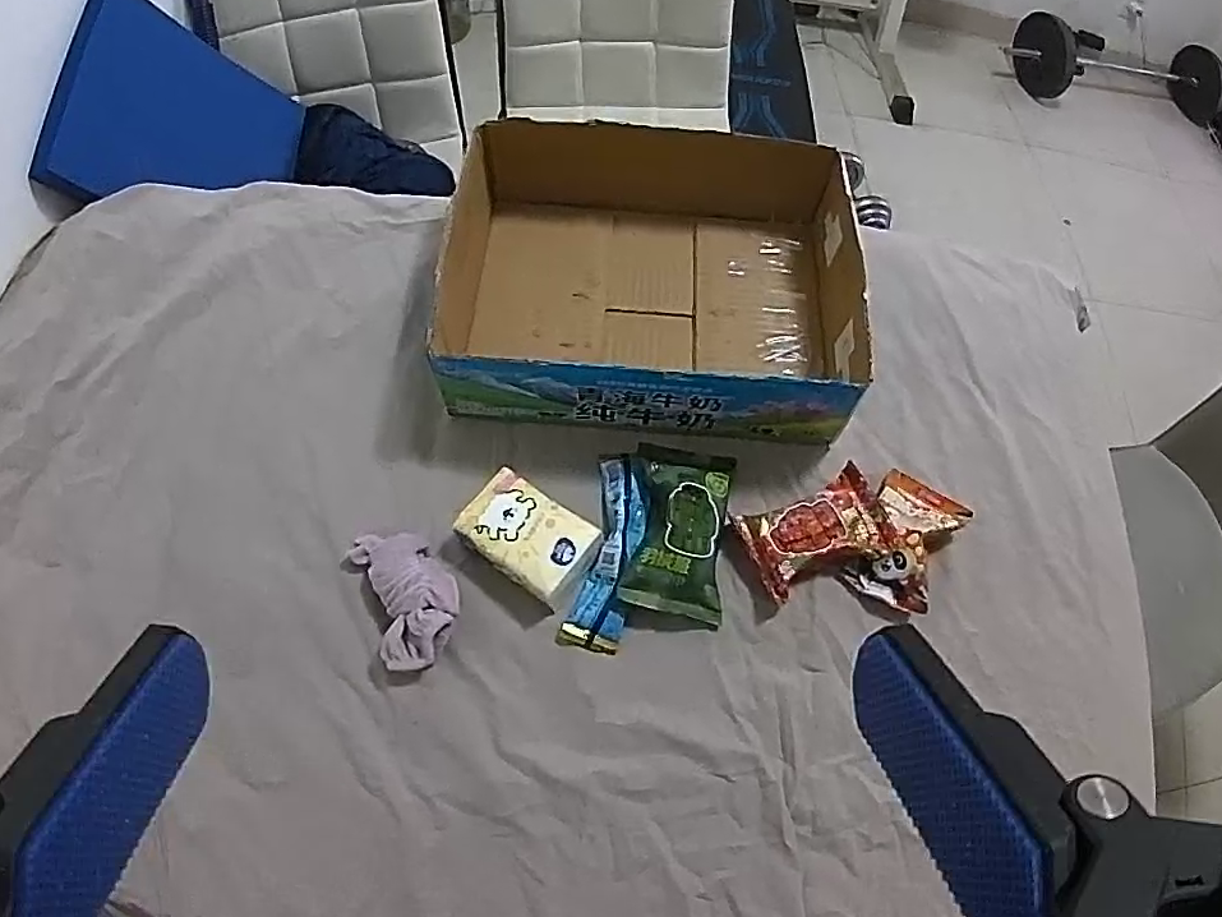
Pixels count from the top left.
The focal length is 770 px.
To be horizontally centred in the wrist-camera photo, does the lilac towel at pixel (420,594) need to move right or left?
right
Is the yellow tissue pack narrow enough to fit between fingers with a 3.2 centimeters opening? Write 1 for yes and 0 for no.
0
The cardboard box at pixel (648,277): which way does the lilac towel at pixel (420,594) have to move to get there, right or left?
right
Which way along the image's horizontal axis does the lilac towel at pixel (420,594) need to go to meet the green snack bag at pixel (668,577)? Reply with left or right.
right
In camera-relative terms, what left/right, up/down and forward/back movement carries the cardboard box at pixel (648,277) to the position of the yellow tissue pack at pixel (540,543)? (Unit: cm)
left by 9.7, down by 21.3, back by 15.5
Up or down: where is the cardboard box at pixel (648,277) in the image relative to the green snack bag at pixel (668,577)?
up
